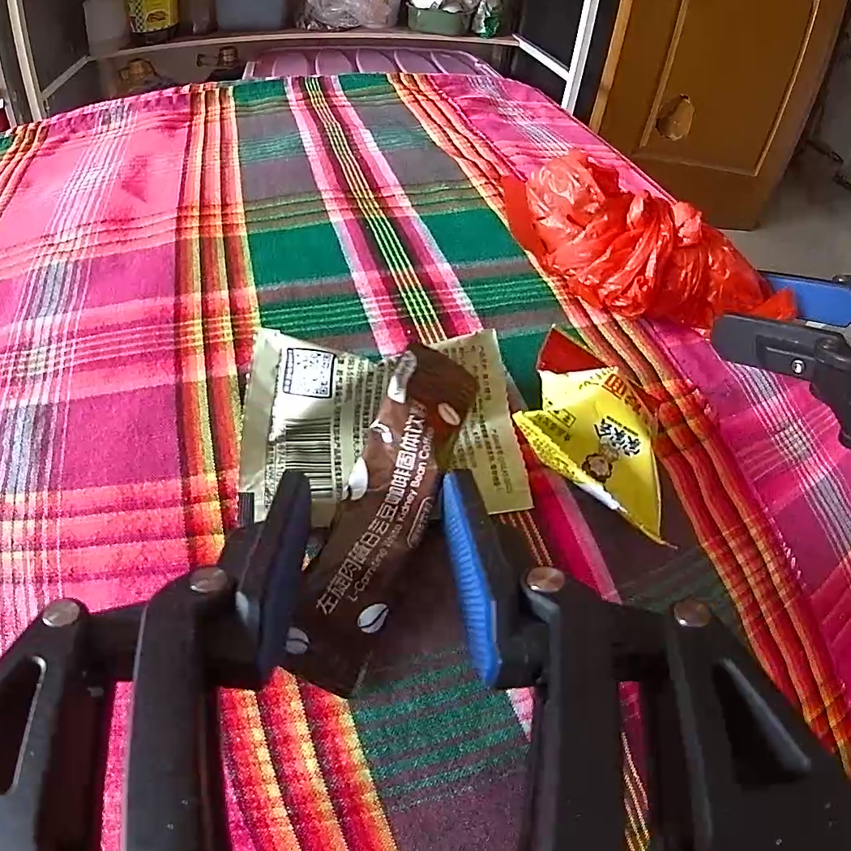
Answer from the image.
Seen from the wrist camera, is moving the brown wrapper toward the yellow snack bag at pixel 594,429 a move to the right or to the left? Right.
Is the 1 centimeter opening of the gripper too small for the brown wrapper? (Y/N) Y.
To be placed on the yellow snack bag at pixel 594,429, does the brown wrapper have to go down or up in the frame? Up.
